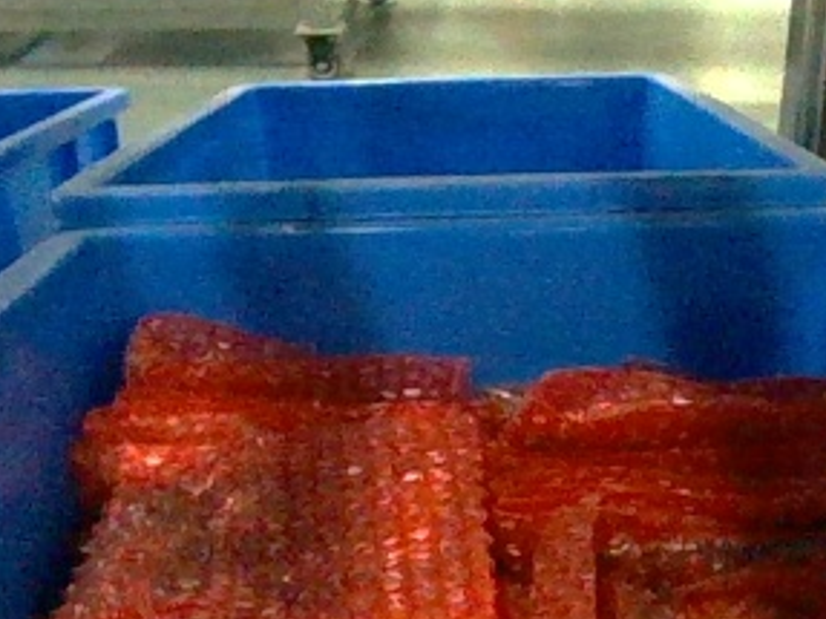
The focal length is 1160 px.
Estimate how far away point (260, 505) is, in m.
0.399
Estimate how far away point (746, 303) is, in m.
0.529
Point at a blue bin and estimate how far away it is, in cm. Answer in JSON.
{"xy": [591, 145], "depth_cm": 96.6}
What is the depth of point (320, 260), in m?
0.499
